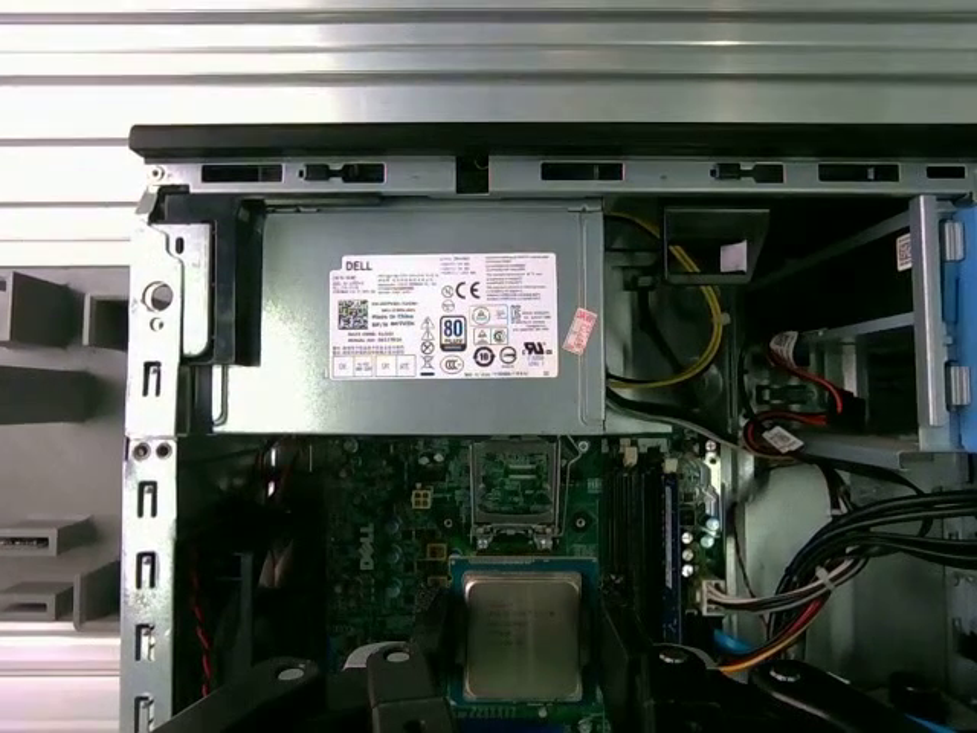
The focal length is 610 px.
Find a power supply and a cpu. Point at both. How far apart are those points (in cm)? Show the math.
Power supply: at (414, 321), depth ≈ 20.6 cm
Cpu: at (521, 631), depth ≈ 15.0 cm
Gap across the image ≈ 8.8 cm
Depth gap = 20.6 − 15.0 = 5.6 cm
Distance = √(gap across the image² + depth gap²) = √(8.8² + 5.6²) = 10.4 cm
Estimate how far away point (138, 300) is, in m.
0.19
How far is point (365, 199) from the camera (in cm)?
20.1
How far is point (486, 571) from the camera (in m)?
0.15
